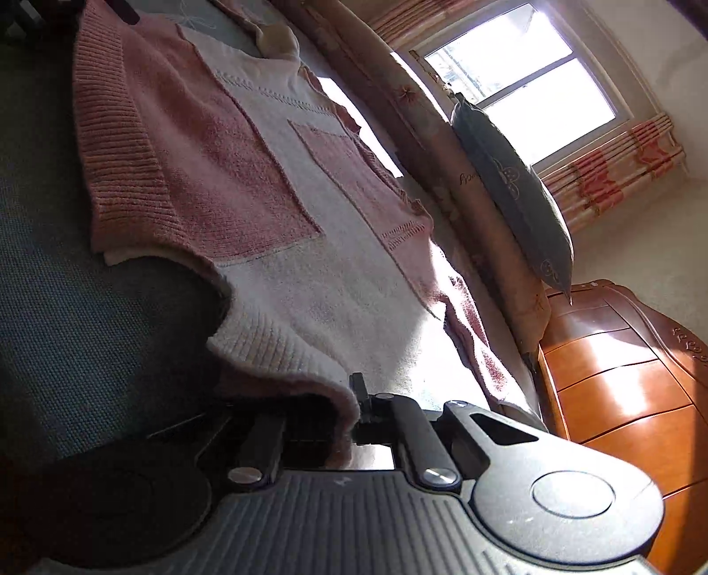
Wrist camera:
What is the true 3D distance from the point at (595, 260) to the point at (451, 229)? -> 163.4 cm
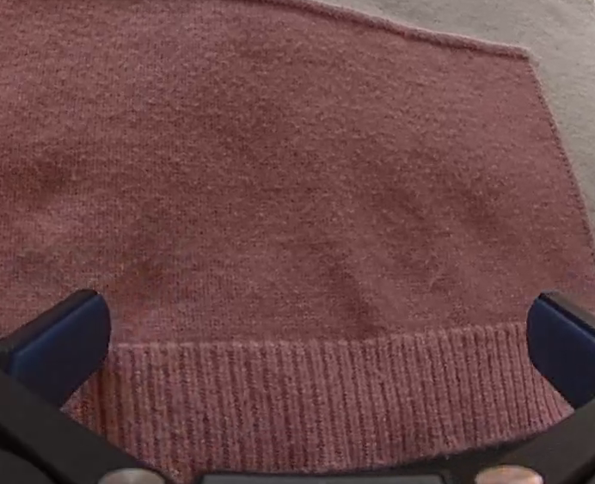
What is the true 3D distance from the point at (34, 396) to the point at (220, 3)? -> 16.9 cm
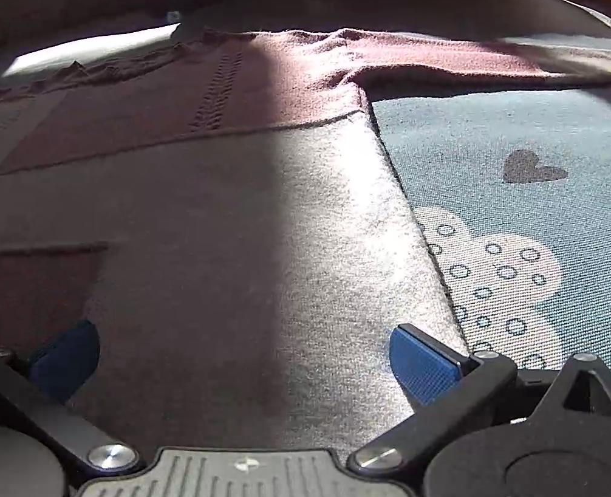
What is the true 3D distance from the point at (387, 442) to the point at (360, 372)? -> 8.4 cm
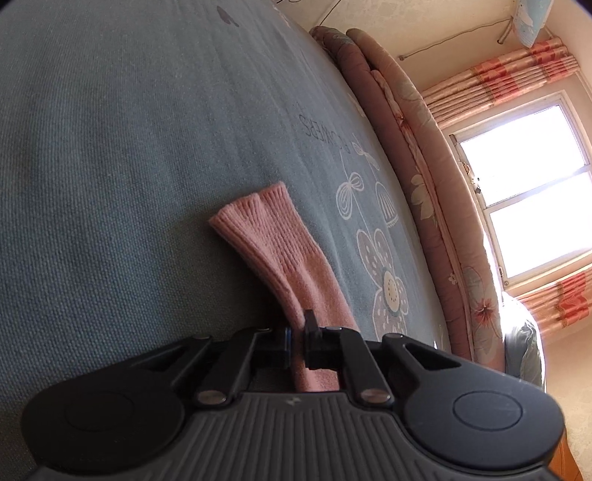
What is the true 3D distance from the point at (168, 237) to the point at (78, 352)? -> 6.1 cm
